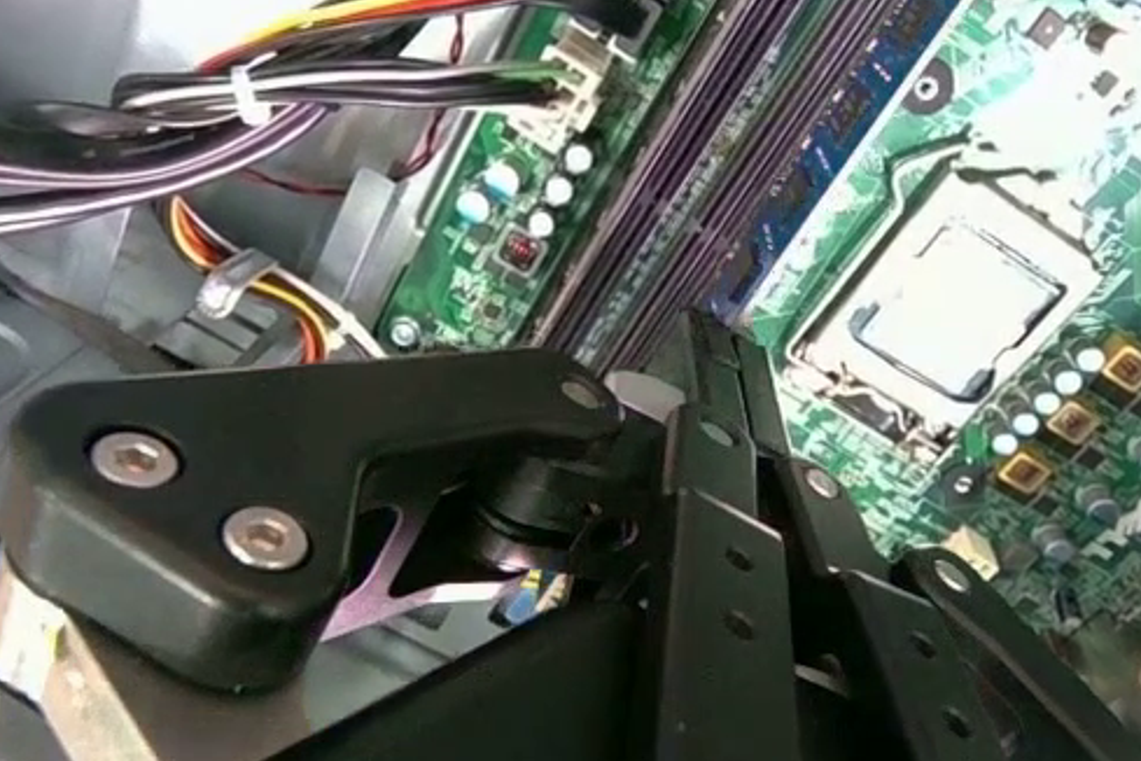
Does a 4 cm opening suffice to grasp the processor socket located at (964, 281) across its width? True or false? False
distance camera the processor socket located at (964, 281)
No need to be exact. 22 cm
